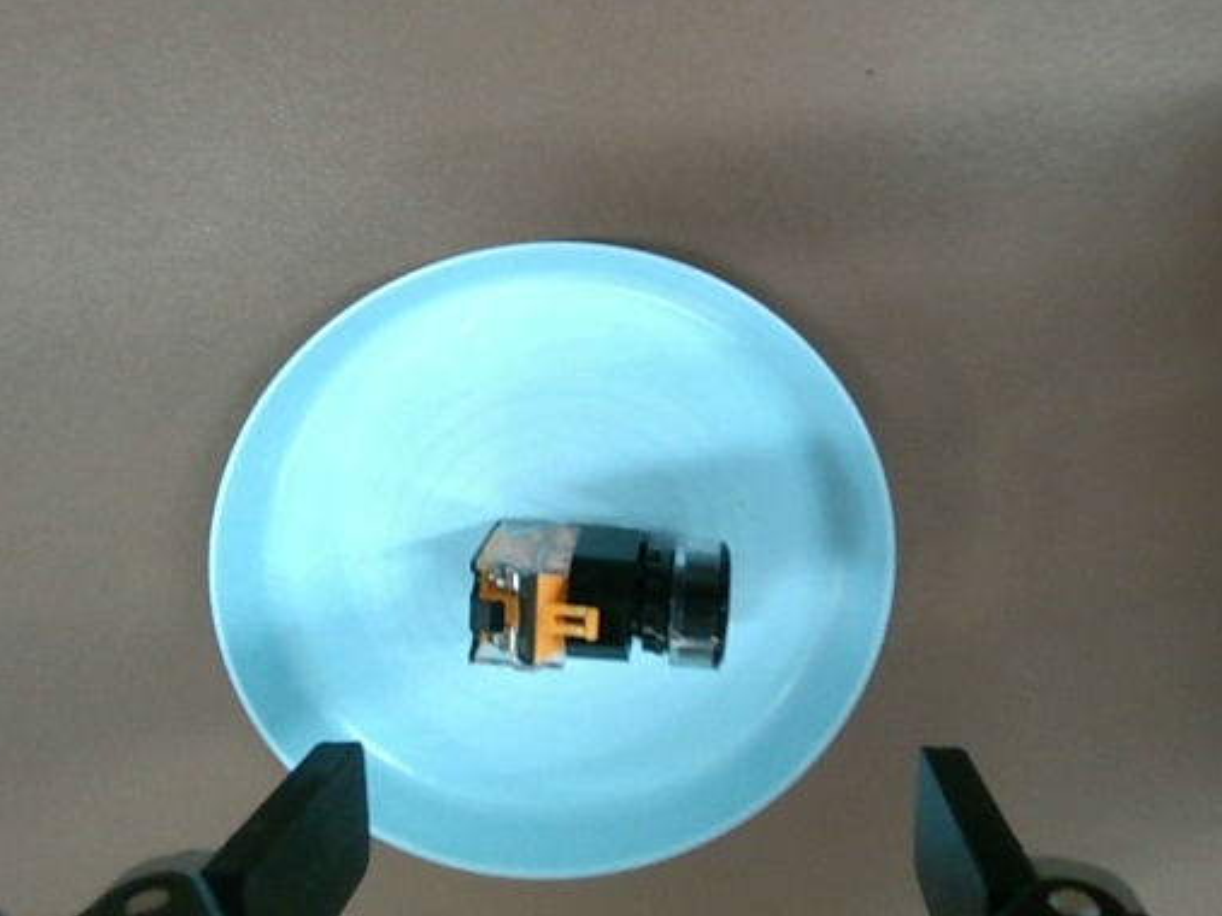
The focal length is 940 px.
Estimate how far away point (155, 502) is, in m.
0.254
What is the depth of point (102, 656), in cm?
26.2
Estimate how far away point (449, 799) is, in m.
0.281
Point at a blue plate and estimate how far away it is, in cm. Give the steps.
Location: (582, 384)
Edges: (210, 560), (893, 560)
Span in pixels = 893 - 210 = 683 px
Real span ≈ 18.5 cm
Distance = focal length × real span / span in pixels = 940 × 18.5 / 683 = 25.5 cm
